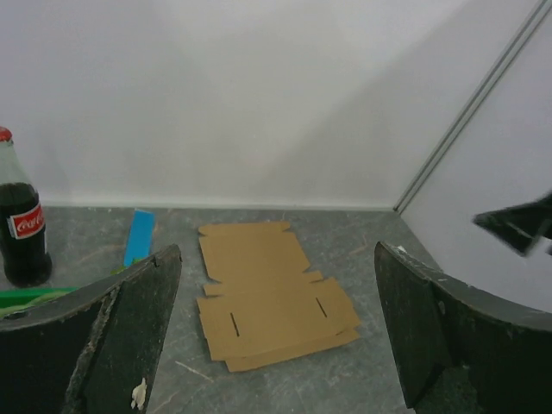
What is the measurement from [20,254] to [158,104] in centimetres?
34.7

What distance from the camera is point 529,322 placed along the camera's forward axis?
64mm

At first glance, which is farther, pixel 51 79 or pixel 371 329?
pixel 371 329

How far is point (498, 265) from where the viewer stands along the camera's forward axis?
86.1 cm

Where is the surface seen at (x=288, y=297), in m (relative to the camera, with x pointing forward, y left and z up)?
(0.716, -0.015, -0.189)

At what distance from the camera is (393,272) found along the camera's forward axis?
4.90 inches

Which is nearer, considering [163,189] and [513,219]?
[513,219]

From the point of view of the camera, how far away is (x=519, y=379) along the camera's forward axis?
0.06 meters

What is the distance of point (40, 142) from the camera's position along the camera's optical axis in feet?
2.08

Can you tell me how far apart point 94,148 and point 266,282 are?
17.54 inches

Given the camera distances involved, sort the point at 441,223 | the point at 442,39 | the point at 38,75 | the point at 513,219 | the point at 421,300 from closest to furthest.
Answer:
the point at 421,300 < the point at 513,219 < the point at 38,75 < the point at 442,39 < the point at 441,223

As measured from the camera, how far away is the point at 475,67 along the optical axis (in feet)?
2.82

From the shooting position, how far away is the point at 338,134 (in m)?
0.86

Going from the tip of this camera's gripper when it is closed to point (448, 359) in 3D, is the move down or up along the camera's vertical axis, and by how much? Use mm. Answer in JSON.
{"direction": "down", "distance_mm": 19}

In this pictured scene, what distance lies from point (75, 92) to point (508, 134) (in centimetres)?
97.7

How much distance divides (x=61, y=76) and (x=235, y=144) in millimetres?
349

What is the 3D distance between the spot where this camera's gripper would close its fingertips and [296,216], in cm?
77.9

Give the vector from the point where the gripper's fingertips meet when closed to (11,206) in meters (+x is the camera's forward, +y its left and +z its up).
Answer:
(0.302, 0.361, 0.021)

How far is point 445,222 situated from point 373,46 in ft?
1.85

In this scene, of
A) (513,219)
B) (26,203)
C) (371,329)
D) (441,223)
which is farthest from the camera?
(441,223)

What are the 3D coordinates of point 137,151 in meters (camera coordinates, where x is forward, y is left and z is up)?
(0.711, 0.304, 0.119)

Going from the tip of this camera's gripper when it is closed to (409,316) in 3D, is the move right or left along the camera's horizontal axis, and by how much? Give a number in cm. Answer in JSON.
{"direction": "right", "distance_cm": 4.4}

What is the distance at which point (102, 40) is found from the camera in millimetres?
553

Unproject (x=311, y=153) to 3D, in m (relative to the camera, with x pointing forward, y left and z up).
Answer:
(0.878, -0.079, 0.140)

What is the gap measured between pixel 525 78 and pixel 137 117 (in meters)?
0.90

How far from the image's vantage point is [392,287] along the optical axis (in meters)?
0.13
